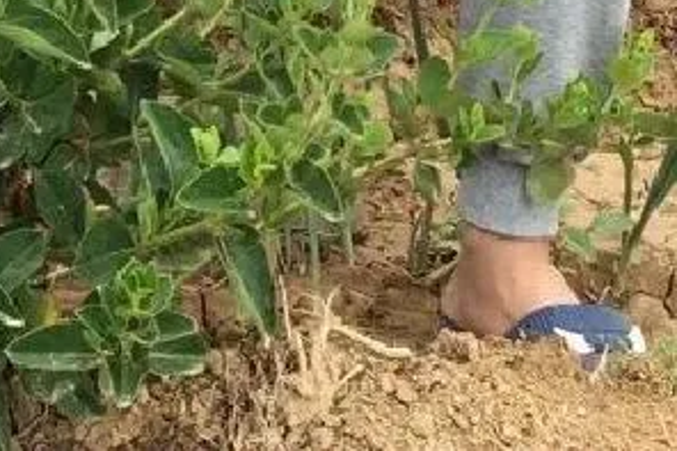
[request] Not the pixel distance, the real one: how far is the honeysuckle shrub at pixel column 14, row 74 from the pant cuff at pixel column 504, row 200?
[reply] 54 centimetres
